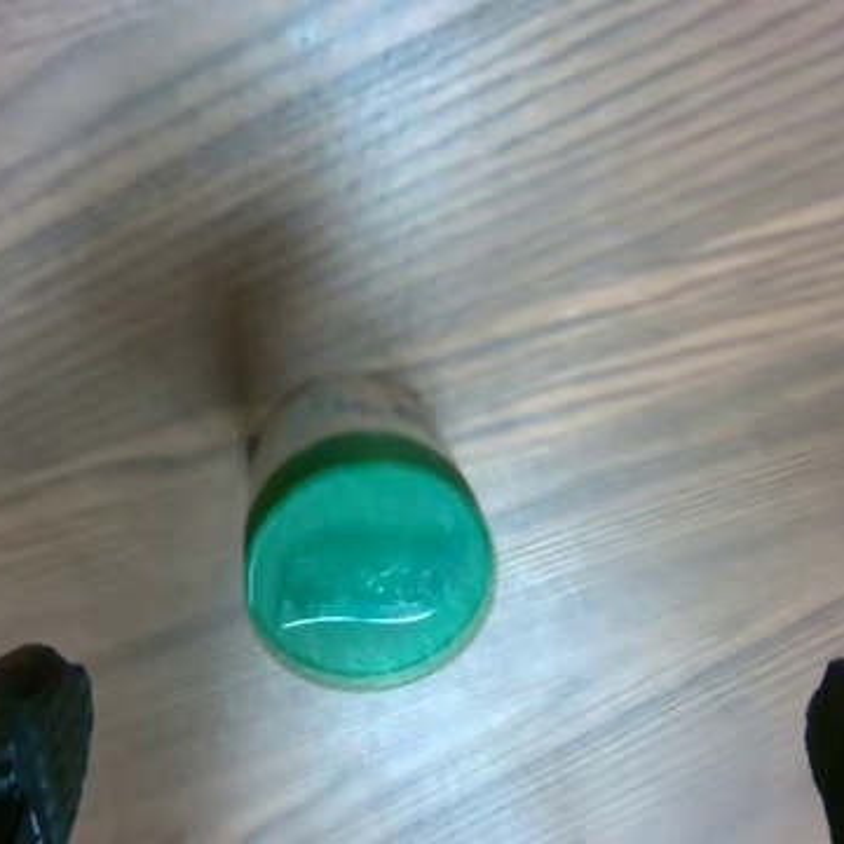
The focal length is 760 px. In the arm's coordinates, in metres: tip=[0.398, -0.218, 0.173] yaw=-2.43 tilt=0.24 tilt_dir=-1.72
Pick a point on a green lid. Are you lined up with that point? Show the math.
Green lid: at (371, 549)
Going straight down, the gripper lands at: (361, 436)
Gap right in the image ≈ 0.001 m
Gap up in the image ≈ -0.027 m
Image right, in the arm's axes = (cos(yaw), sin(yaw)) = (cos(-2.43), sin(-2.43)) = (-0.757, -0.653)
Image up, in the arm's axes = (-sin(yaw), cos(yaw)) = (0.653, -0.757)
Move = gap right × image right + gap up × image up = 0.001 × (-0.757, -0.653) + (-0.027) × (0.653, -0.757) = (-0.018, 0.020) m
Target = tip + move = (0.398, -0.218) + (-0.018, 0.020) = (0.380, -0.198) m
Distance to move = √((-0.018)² + 0.020²) = 0.027 m
Lined up (within 0.02 m)? 0.027 ≥ 0.02, so no
